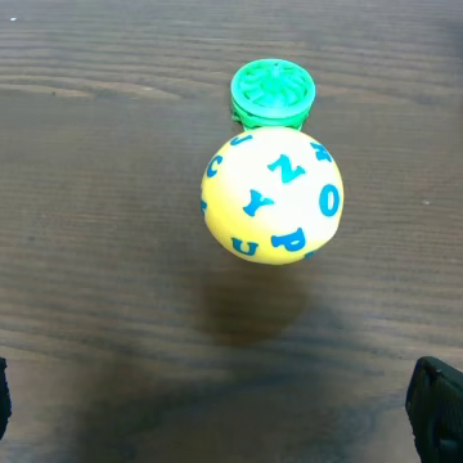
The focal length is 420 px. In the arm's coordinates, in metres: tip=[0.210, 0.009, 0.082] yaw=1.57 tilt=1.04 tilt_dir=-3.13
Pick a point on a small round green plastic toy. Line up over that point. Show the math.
Small round green plastic toy: pixel (272, 84)
Where the gripper would land: (202, 437)
Gap right in the picture ≈ 0.041 m
Gap up in the picture ≈ 0.194 m
Picture right, in the arm's axes = (cos(yaw), sin(yaw)) = (cos(1.57), sin(1.57)) = (0.001, 1.000)
Picture up, in the arm's axes = (-sin(yaw), cos(yaw)) = (-1.000, 0.001)
Move = gap right × picture right + gap up × picture up = 0.041 × (0.001, 1.000) + 0.194 × (-1.000, 0.001) = (-0.194, 0.041) m
Goal = tip + move = (0.210, 0.009) + (-0.194, 0.041) = (0.016, 0.050) m
Length of the move = √((-0.194)² + 0.041²) = 0.198 m
Lined up to begin with (within 0.02 m)? 0.198 ≥ 0.02, so no
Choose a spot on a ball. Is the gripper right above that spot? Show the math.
Ball: pixel (272, 180)
Where the gripper would land: (202, 437)
Gap right in the picture ≈ 0.027 m
Gap up in the picture ≈ 0.085 m
Picture right, in the arm's axes = (cos(yaw), sin(yaw)) = (cos(1.57), sin(1.57)) = (0.001, 1.000)
Picture up, in the arm's axes = (-sin(yaw), cos(yaw)) = (-1.000, 0.001)
Move = gap right × picture right + gap up × picture up = 0.027 × (0.001, 1.000) + 0.085 × (-1.000, 0.001) = (-0.085, 0.027) m
Goal = tip + move = (0.210, 0.009) + (-0.085, 0.027) = (0.125, 0.036) m
Length of the move = √((-0.085)² + 0.027²) = 0.089 m
Lined up (within 0.02 m)? 0.089 ≥ 0.02, so no
